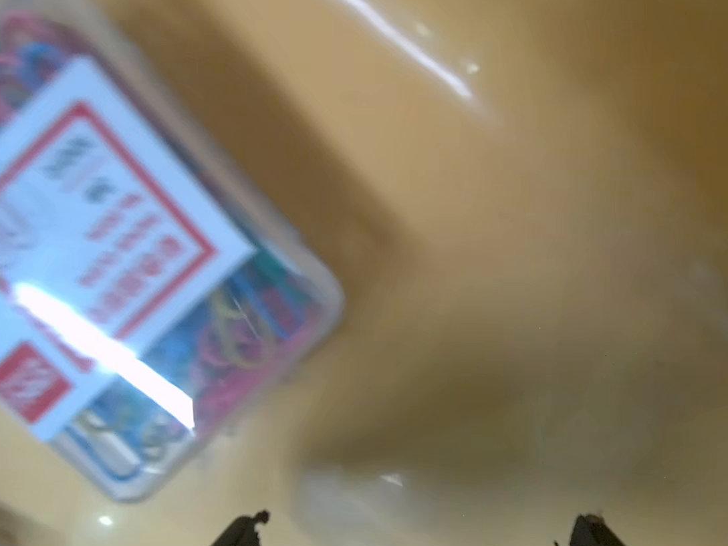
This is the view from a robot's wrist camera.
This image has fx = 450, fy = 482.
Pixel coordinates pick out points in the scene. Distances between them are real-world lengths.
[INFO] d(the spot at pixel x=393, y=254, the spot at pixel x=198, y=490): 7.1 centimeters
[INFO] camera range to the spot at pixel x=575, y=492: 10.7 centimeters
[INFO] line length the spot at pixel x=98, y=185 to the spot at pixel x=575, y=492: 11.8 centimeters
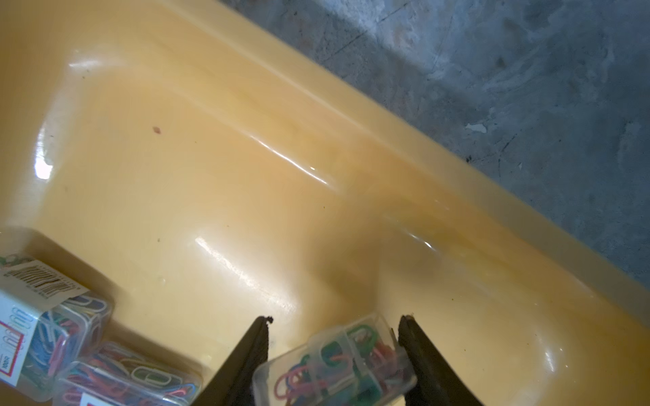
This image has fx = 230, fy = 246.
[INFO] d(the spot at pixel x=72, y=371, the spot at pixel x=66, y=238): 6.7 centimeters
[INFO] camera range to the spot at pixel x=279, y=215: 12.8 centimeters
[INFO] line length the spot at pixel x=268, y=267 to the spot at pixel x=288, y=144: 6.6 centimeters
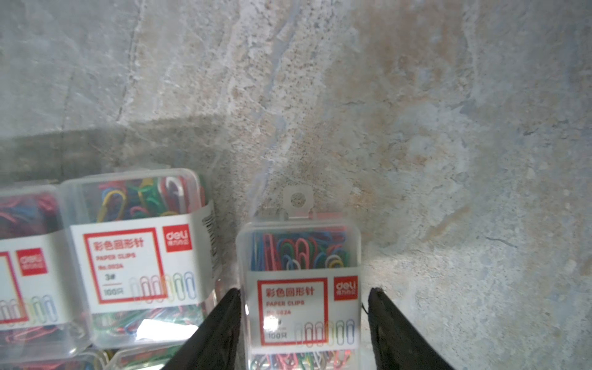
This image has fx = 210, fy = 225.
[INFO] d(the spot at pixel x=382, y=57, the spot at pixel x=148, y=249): 12.9 centimeters
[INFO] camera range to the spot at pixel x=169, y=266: 8.3 centimeters
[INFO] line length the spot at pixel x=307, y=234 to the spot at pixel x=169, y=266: 5.6 centimeters
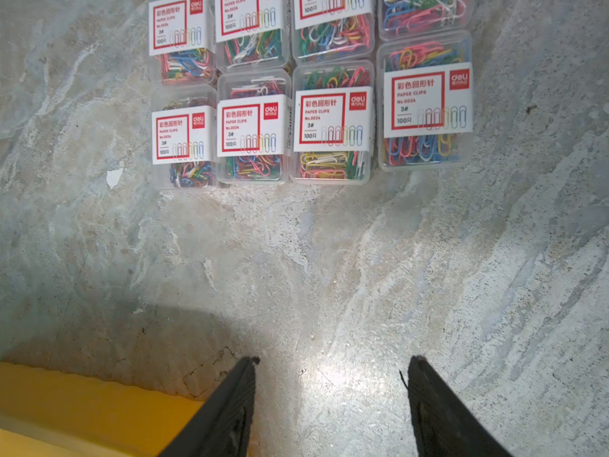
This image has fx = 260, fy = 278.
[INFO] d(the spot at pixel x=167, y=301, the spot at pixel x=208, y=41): 19.2 centimeters
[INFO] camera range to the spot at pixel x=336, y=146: 15.5 centimeters
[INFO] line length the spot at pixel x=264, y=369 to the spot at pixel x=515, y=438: 17.3 centimeters
